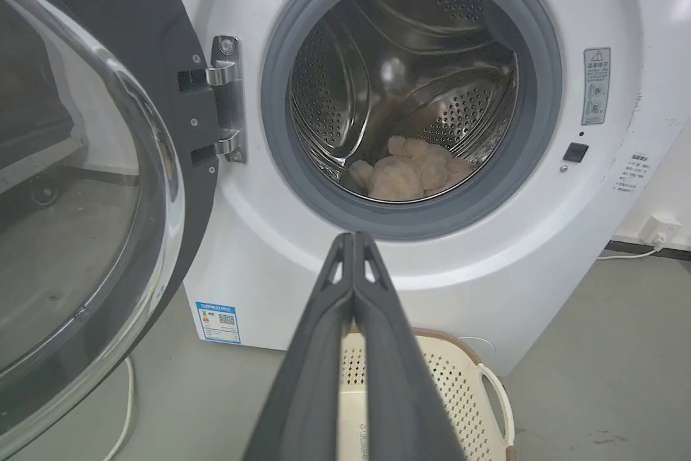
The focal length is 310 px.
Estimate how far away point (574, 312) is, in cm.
81.4
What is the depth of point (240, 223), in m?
0.43
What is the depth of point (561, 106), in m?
0.34
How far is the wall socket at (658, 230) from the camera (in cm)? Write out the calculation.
Physical span ≈ 10.7 cm
Edge pixels: (649, 244), (669, 216)
Span in pixels = sqrt((669 - 649)^2 + (244 - 216)^2) = 34 px
Distance = focal length * physical span / span in pixels = 310 * 10.7 / 34 = 97.6 cm
